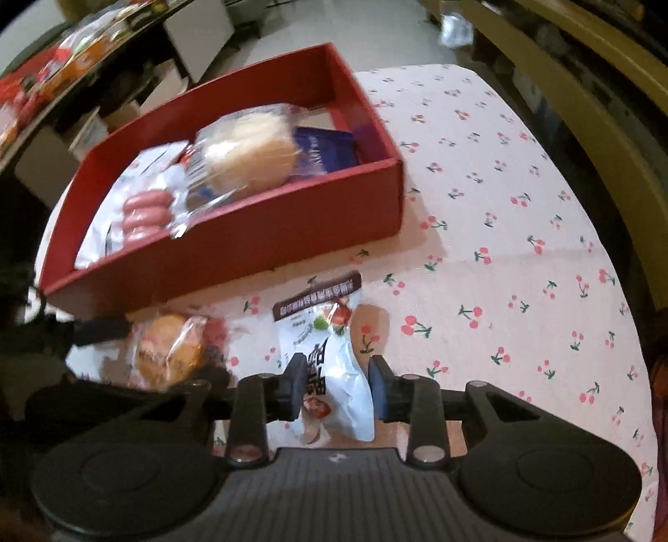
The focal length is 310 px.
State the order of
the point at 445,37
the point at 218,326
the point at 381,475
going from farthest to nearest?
1. the point at 445,37
2. the point at 218,326
3. the point at 381,475

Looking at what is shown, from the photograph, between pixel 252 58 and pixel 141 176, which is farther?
pixel 252 58

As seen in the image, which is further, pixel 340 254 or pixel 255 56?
pixel 255 56

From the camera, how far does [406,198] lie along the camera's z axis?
21.7 cm

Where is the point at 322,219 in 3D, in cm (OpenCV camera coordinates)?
(-0.8, -4.0, 17.1)

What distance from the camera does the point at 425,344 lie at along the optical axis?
0.175 m

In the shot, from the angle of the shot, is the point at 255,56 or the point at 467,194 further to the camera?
the point at 255,56

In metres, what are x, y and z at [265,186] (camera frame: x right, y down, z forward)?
(-0.038, -0.055, 0.157)

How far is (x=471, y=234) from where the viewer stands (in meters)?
0.198

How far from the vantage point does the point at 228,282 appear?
0.213m

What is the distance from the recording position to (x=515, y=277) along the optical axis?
7.12 inches

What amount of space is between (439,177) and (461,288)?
94 millimetres

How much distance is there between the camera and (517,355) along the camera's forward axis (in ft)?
0.531

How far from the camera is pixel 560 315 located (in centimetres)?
16.5

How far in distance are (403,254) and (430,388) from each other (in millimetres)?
124

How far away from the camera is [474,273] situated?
0.613 ft

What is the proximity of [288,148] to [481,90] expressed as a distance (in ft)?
0.869

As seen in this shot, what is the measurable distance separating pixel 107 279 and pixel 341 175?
0.169 meters

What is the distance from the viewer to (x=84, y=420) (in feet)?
0.281

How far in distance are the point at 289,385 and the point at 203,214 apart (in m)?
0.101

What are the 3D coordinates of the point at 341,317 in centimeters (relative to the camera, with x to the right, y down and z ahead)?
(0.2, 1.3, 14.5)

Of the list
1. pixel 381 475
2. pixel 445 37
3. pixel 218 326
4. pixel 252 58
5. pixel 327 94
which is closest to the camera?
pixel 381 475

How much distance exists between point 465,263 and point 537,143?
0.166m
